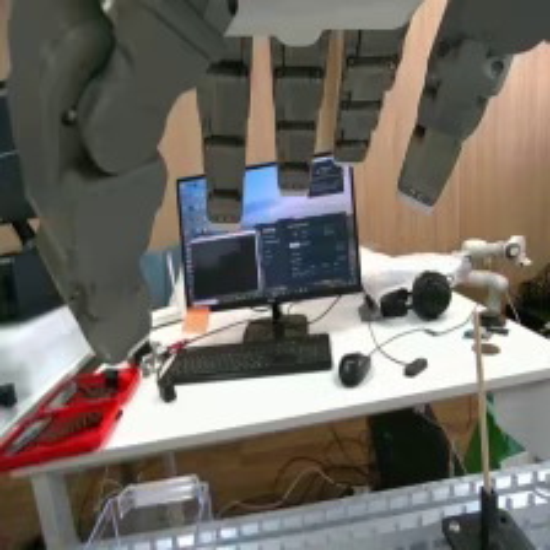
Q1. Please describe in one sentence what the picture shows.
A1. A dark grey robotic hand extends from the top of the view in front of a white desk that bears a computer monitor, a keyboard, a mouse, and a red tray of tools, with a wood-panelled wall behind.

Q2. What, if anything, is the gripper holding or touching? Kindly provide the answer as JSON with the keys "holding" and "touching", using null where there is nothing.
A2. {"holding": null, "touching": null}

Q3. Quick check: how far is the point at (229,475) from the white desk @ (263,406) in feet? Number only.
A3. 3.6

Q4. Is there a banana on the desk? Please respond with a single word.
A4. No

